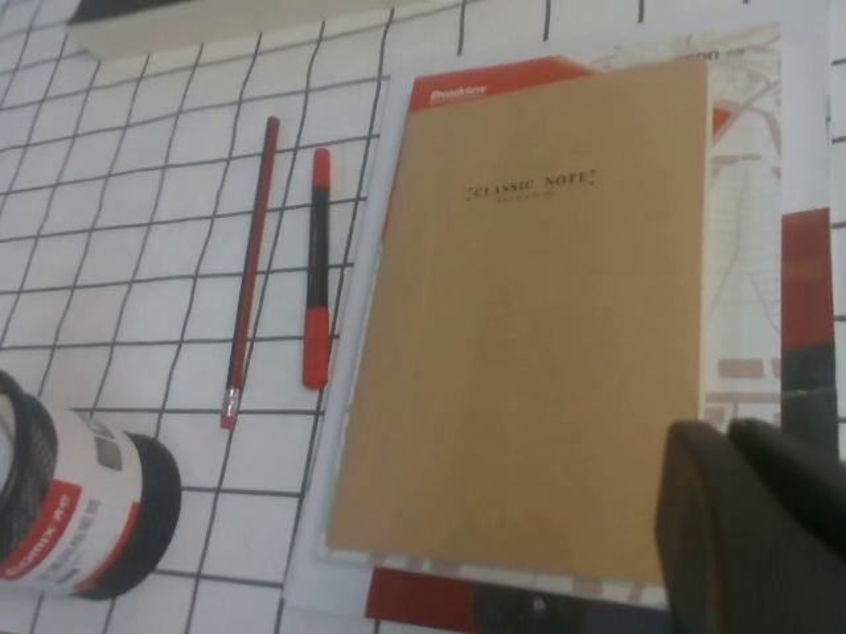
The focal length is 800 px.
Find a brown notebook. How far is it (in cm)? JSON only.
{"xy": [542, 303], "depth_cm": 31.7}
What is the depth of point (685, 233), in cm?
30.3
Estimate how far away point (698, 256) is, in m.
0.298
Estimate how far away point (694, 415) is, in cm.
27.7
